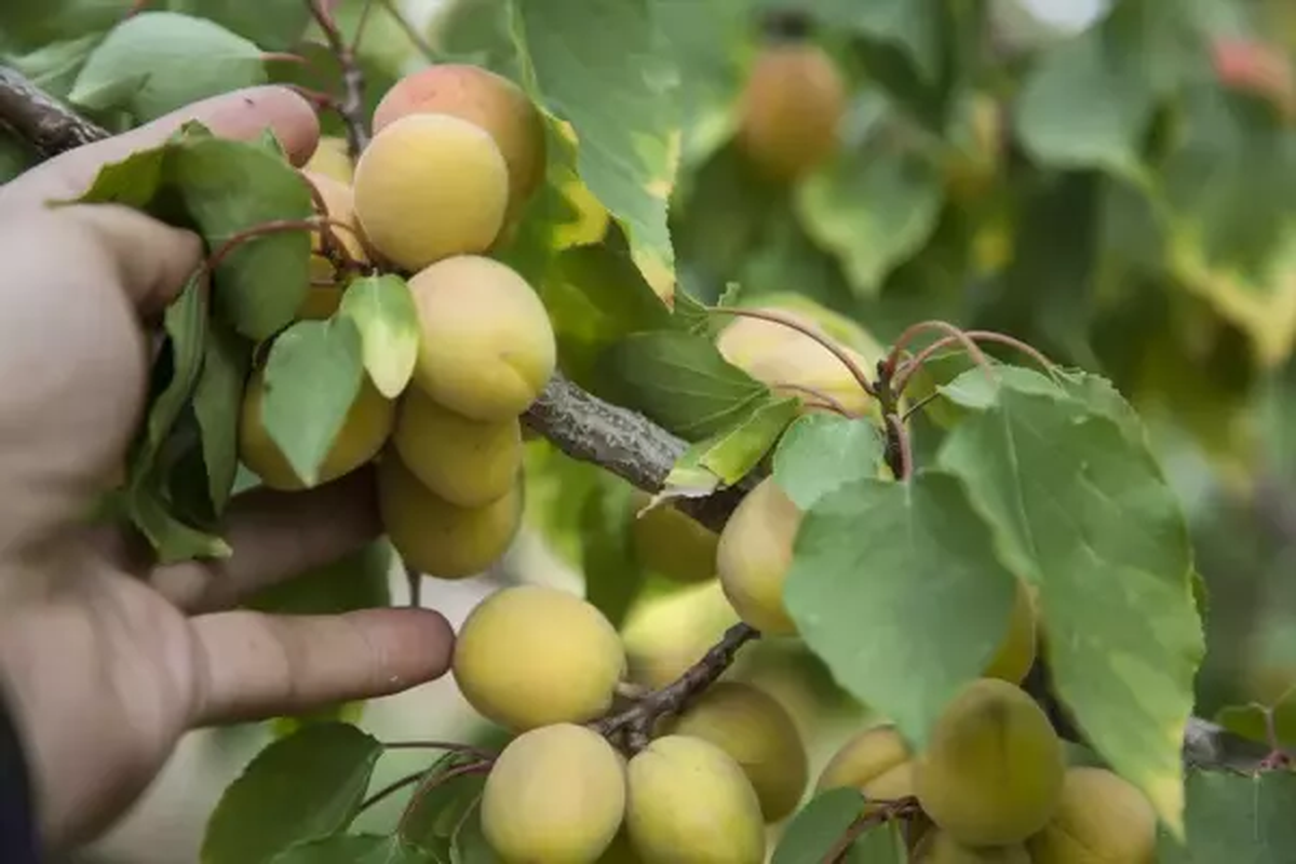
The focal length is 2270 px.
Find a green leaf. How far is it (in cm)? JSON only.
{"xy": [1096, 569], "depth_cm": 46.4}
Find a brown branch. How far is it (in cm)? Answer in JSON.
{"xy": [677, 690], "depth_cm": 56.2}
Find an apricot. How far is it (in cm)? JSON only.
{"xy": [478, 111], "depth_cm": 54.5}
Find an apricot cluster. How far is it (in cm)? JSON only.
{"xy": [456, 303], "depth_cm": 50.5}
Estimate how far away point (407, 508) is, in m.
0.567
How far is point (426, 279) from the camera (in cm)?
51.4
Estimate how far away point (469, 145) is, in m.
0.515
